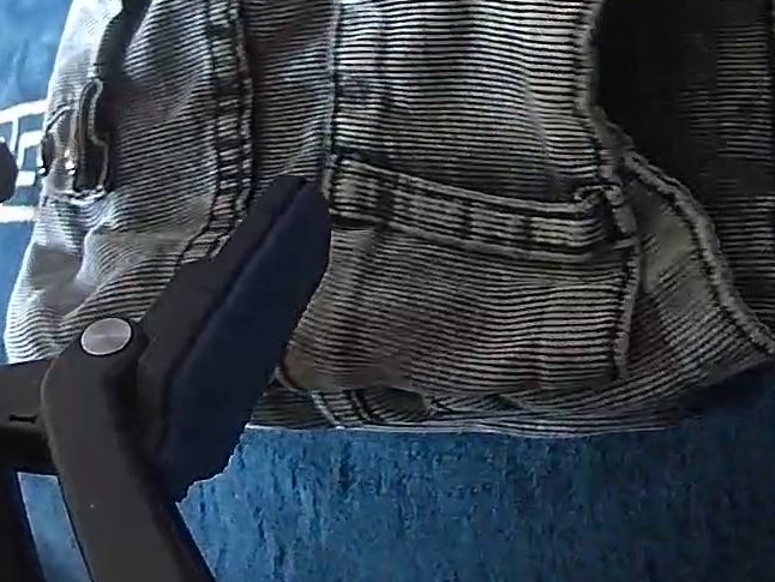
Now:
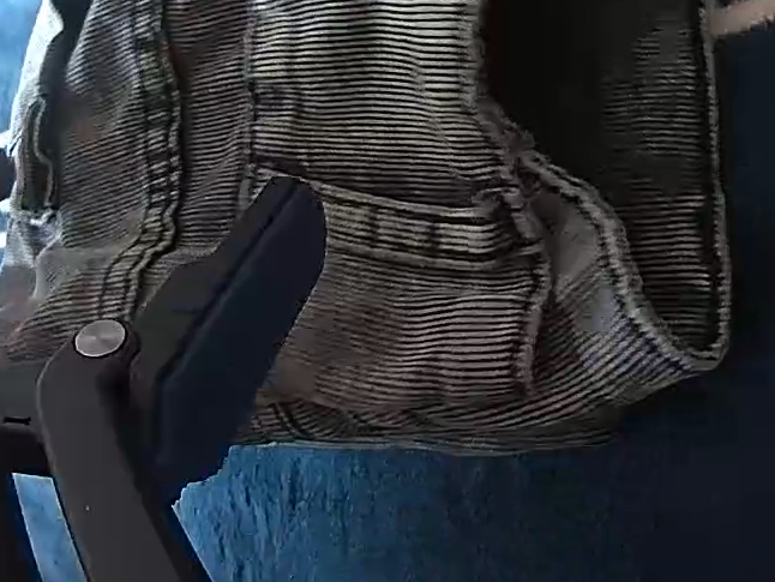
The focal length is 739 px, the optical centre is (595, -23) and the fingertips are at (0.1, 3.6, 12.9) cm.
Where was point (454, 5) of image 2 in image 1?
[566, 13]
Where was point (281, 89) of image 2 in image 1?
[368, 83]
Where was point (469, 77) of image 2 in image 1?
[581, 82]
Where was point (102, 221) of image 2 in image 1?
[161, 206]
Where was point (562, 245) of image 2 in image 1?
[653, 239]
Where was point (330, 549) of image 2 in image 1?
[383, 530]
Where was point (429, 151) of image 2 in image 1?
[527, 149]
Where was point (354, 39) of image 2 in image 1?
[452, 38]
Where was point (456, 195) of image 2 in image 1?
[554, 191]
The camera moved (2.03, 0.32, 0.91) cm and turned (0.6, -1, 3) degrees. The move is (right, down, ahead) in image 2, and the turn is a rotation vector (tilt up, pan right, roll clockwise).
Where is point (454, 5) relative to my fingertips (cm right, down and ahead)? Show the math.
In image 1: (566, 13)
Lens distortion: small
Corrected for the turn = (566, 13) rotated by (-0.6, 1, -3) degrees = (581, 22)
Shift in x = 581 - 454 = 127 px
Pixels from centre = 581 - 595 = -14 px
Depth = (focal length * move right - pixels from centre * move ahead) / shift = (739 * 2.03 - (-14) * 0.91) / 127 = (1500.17 - (-12.74)) / 127 = 1512.91 / 127 = 11.9 cm
Right of the camera = (x - centre x) * depth / focal length = (454 - 595) * 11.9 / 739 = -2.3 cm
Down from the camera = (y - centre y) * depth / focal length = (5 - (-23)) * 11.9 / 739 = 0.5 cm
From the fingertips = (right, down, depth) - fingertips = (-2.3, 0.5, 11.9) - (0.1, 3.6, 12.9) = (-2.4, -3.1, -1.0) cm
Between the fingers? no
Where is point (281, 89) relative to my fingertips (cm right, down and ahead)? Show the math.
In image 1: (368, 83)
Lens distortion: too large to triangulate
Depth ~ 13.6 cm
Right of the camera ~ -6.2 cm
Down from the camera ~ 2.2 cm
From the fingertips = (right, down, depth) - fingertips = (-6.2, 2.2, 13.6) - (0.1, 3.6, 12.9) = (-6.3, -1.4, 0.7) cm
Between the fingers? no
